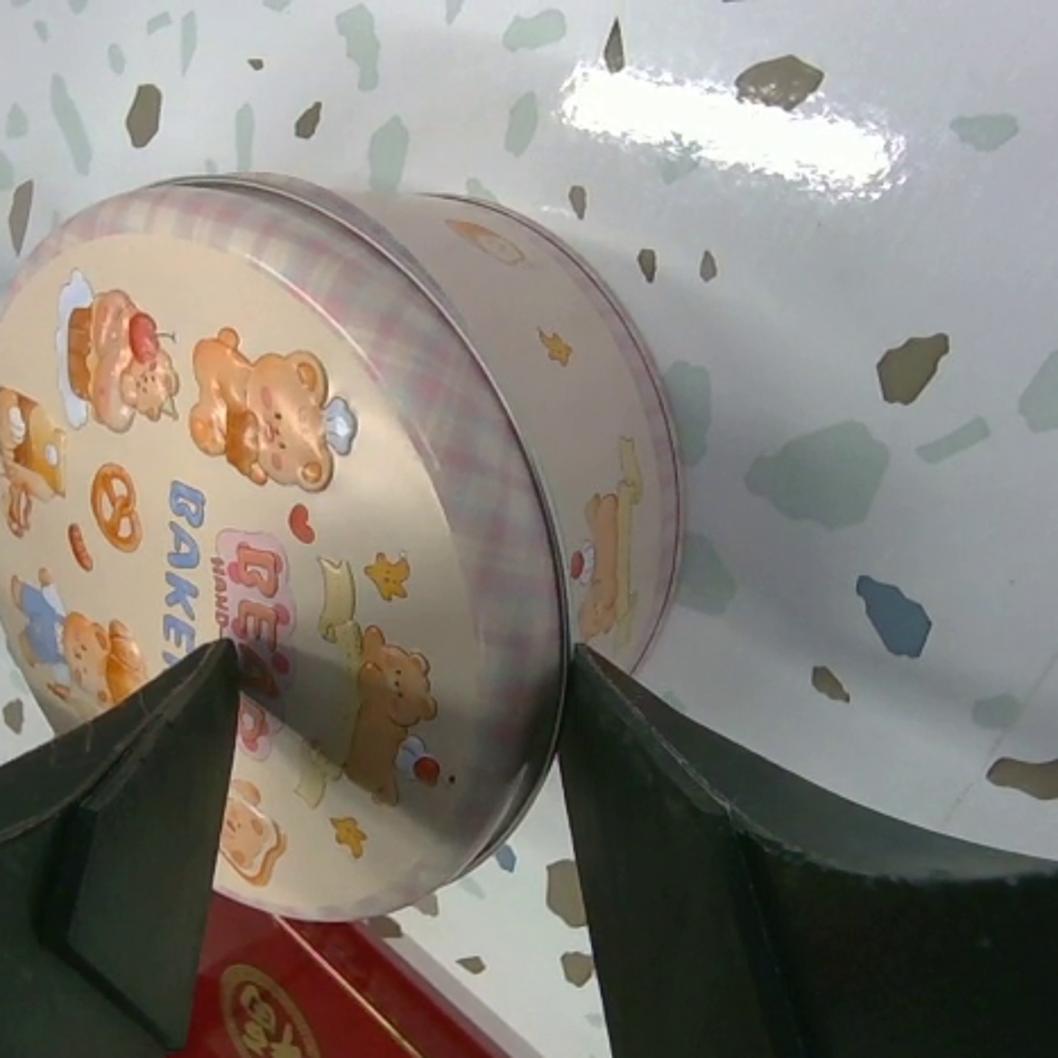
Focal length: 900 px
- What depth would a depth sensor at the camera report for the round tin, in m? Just the number.
= 0.122
- Please work out how wide the round tin is. I need it in m. Just the number.
= 0.114
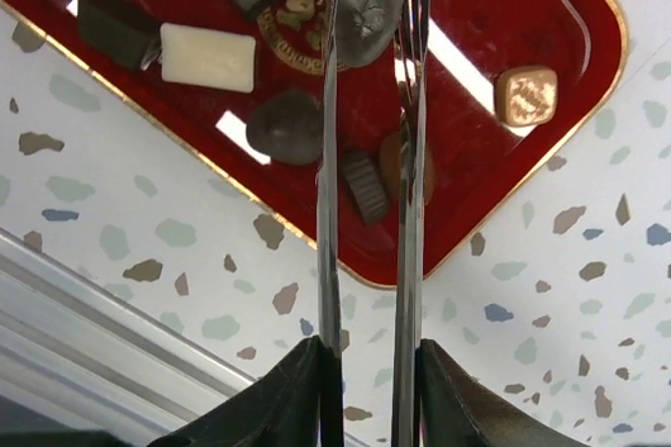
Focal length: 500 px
- What depth would a depth sensor at the camera report for the light brown cube at pixel [526, 90], in m? Just the number.
= 0.228
- Please work out how wide the light brown cube at pixel [526, 90] is. I need it in m. Just the number.
= 0.028
